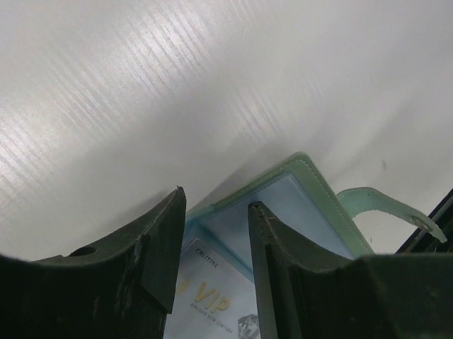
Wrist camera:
tool tip to the card, distance please
No need to be exact.
approximately 3 inches
